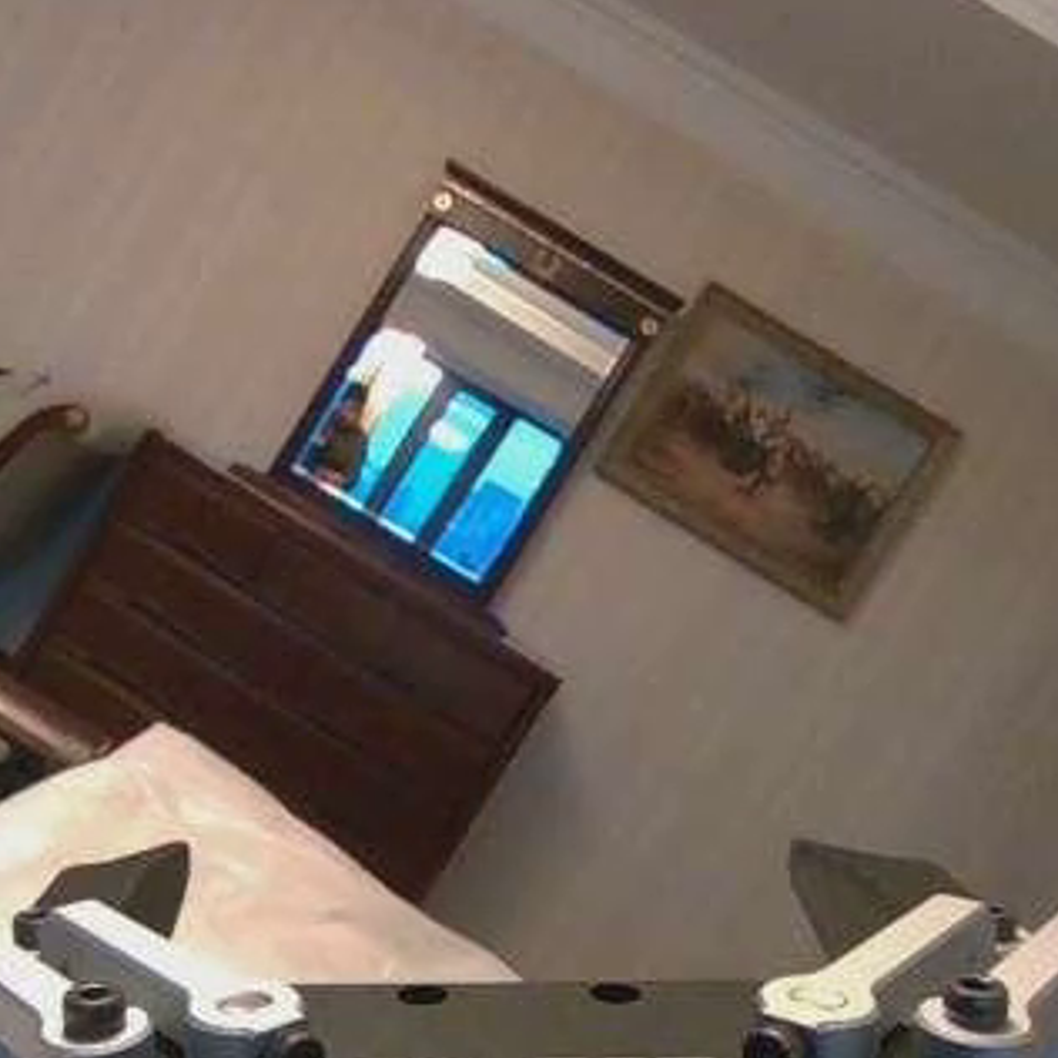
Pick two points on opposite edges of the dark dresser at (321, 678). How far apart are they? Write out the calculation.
Actual span ≈ 110.6 cm
Edges: (86, 547), (496, 775)
Span in the image = √((496 - 86)² + (775 - 547)²) = 469 px
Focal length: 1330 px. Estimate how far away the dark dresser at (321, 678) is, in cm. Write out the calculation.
Depth = focal length · actual span / span in the image = 1330 · 110.6 / 469 = 313.6 cm
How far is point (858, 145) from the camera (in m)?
3.472
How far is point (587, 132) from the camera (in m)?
3.554
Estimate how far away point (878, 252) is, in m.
3.530
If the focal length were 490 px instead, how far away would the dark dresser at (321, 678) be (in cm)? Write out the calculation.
Depth = focal length · actual span / span in the image = 490 · 110.6 / 469 = 115.6 cm
